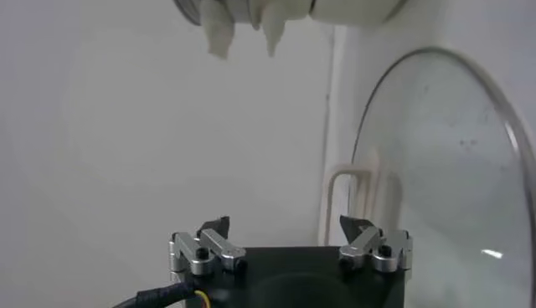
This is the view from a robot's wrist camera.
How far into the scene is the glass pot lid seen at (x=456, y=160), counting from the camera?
Around 19.1 cm.
